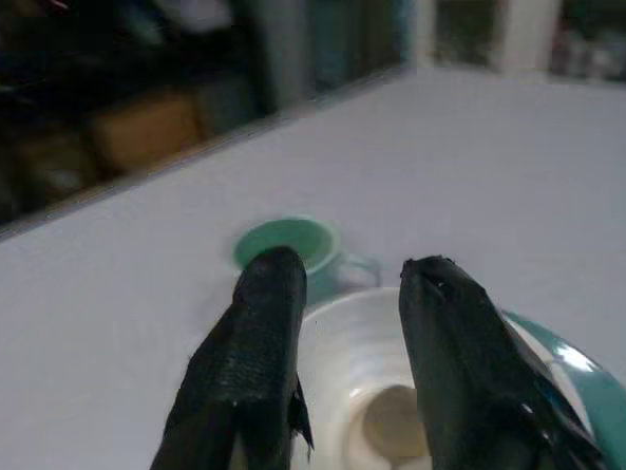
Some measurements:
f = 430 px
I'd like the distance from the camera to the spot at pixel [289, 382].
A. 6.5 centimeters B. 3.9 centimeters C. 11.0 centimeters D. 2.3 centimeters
A.
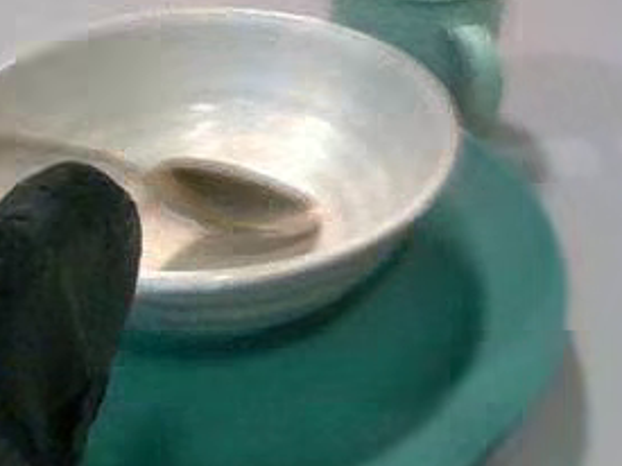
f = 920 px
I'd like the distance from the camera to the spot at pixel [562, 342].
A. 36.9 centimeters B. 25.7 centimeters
B.
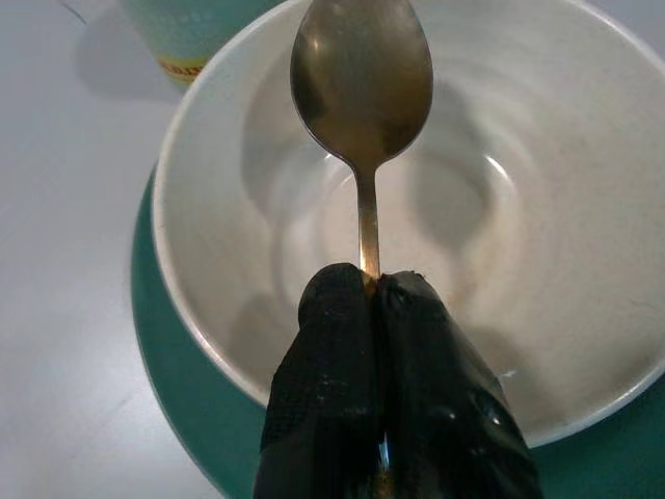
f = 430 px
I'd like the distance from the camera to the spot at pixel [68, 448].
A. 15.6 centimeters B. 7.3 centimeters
A.
